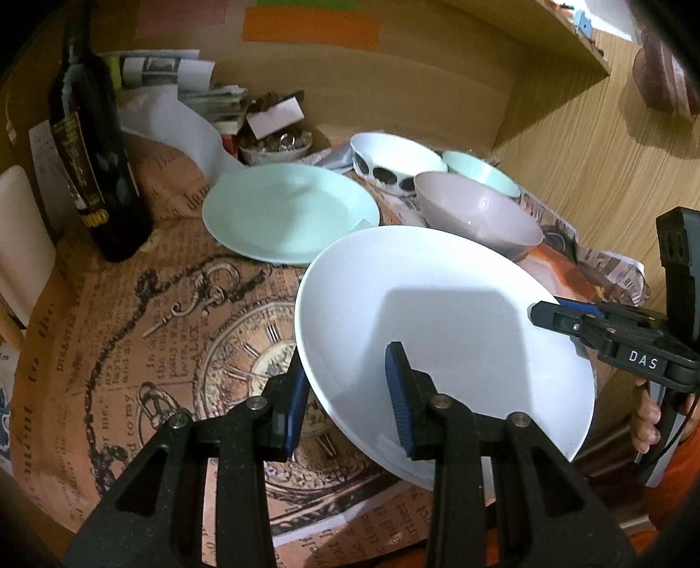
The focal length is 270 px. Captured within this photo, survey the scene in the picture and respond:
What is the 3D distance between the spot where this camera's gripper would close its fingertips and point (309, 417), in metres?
0.048

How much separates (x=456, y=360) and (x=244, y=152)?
0.339 m

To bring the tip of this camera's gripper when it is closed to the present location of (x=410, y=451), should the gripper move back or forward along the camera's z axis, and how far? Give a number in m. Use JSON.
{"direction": "back", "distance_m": 0.065}

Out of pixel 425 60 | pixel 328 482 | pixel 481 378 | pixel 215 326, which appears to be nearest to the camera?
pixel 328 482

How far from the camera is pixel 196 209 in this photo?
23.9 cm

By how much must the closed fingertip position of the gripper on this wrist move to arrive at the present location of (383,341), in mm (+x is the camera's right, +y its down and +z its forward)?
(18, -2, 13)

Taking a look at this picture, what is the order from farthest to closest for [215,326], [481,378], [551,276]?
[551,276], [215,326], [481,378]

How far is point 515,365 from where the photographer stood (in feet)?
0.470

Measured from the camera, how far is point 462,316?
0.552 ft

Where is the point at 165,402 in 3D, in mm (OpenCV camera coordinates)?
(-112, 73, 122)

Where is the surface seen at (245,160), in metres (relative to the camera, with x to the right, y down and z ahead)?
(-0.140, -0.164, 0.315)

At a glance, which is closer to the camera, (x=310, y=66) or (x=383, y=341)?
(x=383, y=341)

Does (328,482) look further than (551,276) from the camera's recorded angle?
No

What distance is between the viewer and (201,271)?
20.2 cm

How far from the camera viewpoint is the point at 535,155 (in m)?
0.390

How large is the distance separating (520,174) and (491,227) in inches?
10.13

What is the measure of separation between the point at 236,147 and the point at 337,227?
0.182 m

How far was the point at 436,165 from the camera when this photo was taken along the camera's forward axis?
14.53 inches

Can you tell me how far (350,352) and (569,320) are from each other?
0.154m

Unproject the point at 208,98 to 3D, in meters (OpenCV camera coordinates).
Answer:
(-0.160, -0.207, 0.220)

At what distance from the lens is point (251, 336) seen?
0.171 m

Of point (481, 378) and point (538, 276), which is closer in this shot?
point (481, 378)

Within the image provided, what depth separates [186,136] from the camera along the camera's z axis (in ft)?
0.717

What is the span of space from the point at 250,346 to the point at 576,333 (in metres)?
0.223

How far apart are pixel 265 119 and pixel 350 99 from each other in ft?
0.523

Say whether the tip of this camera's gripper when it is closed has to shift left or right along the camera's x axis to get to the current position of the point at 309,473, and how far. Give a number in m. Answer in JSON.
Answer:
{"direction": "left", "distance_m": 0.021}

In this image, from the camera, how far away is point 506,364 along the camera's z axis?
0.144m
